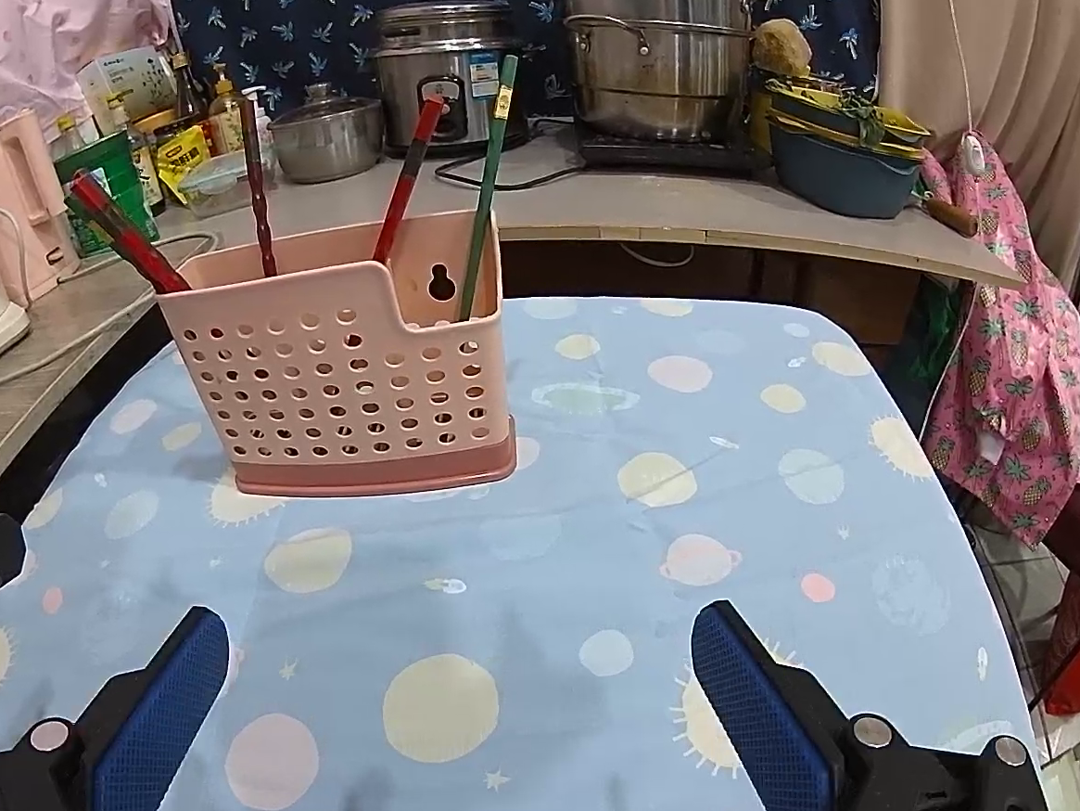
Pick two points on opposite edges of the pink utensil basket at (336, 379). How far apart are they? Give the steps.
Real size ≈ 16.1 cm
Opposite edges: (323, 230), (356, 495)
Size in pixels = √((356 − 323)² + (495 − 230)²) = 267 px
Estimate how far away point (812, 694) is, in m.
0.073
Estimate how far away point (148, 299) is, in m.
0.477
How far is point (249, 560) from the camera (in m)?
0.318
